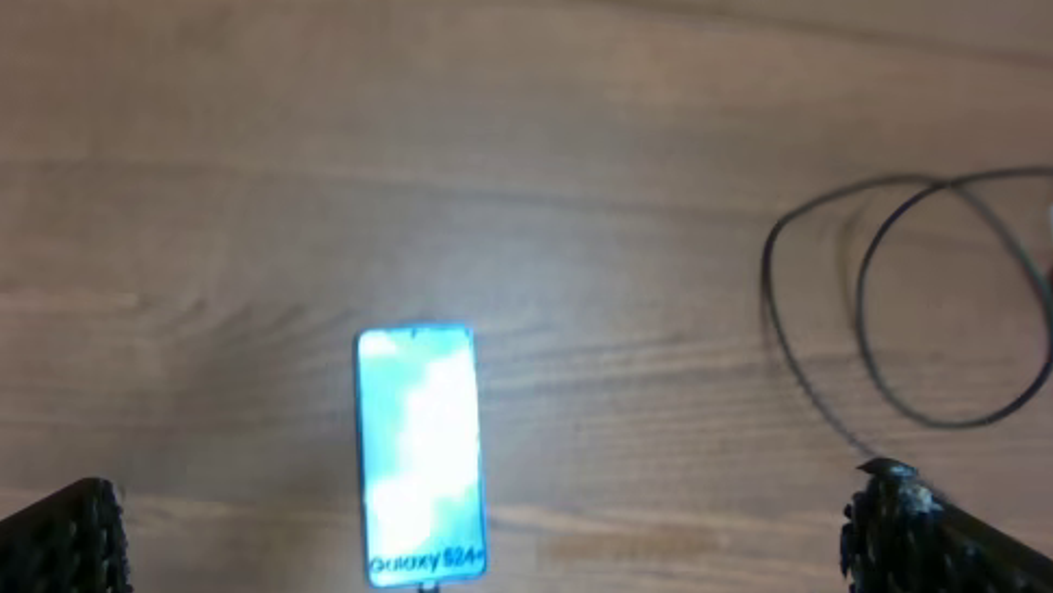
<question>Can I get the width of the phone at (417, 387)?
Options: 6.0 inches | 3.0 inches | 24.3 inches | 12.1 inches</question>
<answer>3.0 inches</answer>
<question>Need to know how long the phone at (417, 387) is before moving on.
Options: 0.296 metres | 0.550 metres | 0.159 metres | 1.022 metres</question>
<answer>0.159 metres</answer>
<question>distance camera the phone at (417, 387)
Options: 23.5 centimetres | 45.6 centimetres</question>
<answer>45.6 centimetres</answer>
